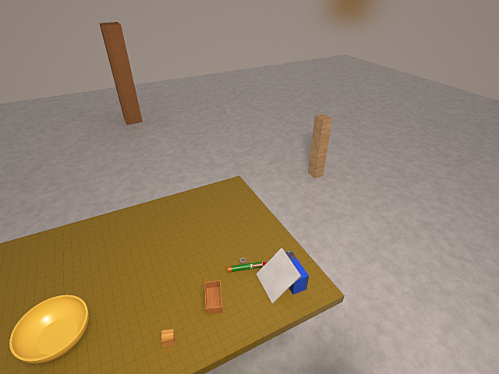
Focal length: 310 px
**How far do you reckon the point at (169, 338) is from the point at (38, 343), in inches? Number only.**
11.2

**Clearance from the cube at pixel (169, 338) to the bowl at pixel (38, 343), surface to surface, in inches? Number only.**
6.3

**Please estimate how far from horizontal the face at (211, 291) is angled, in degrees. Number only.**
2

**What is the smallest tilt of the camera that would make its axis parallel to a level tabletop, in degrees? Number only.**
36

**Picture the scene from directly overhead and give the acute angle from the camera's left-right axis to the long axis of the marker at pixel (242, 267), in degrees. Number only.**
10

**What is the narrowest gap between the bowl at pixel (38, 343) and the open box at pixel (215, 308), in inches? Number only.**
9.9

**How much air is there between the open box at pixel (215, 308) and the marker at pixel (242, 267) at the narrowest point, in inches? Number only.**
1.6

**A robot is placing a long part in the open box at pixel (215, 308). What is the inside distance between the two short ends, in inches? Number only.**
2.8

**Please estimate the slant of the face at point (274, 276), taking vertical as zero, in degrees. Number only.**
46

